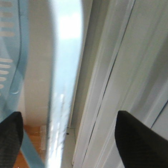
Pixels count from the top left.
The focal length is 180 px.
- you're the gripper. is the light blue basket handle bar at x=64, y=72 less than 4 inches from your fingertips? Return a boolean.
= true
